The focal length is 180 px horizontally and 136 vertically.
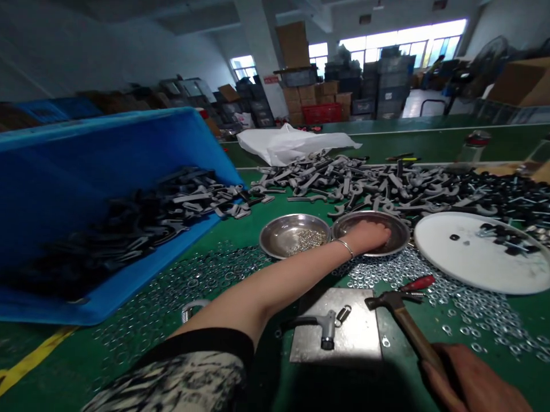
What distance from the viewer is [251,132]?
1196 millimetres

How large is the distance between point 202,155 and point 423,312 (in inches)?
32.74

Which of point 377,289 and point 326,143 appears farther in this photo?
point 326,143

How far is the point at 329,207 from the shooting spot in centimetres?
60.6

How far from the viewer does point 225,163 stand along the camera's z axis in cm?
71.8

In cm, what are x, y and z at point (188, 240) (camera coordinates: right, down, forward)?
(-25.4, 14.5, 64.2)

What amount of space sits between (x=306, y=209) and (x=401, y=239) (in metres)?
0.339

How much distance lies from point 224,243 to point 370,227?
433 millimetres

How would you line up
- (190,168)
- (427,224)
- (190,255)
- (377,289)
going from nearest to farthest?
1. (377,289)
2. (427,224)
3. (190,255)
4. (190,168)

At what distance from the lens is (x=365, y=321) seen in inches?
10.96

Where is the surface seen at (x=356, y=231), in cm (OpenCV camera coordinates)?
(18.0, 7.7, 36.2)

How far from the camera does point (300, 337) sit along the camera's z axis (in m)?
0.302

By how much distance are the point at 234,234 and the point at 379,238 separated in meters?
0.444

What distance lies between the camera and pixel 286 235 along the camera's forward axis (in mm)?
514

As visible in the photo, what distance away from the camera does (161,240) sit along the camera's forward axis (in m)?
0.642

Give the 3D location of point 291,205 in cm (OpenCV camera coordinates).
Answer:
(6.7, -0.1, 68.5)

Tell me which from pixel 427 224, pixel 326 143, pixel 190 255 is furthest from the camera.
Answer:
pixel 326 143

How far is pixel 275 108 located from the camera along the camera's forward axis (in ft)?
13.810

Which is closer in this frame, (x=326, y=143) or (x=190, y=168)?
(x=190, y=168)

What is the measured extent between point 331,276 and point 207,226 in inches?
18.68

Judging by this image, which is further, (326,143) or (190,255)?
(326,143)

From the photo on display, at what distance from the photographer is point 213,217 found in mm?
717

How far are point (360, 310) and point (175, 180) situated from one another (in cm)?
75.5
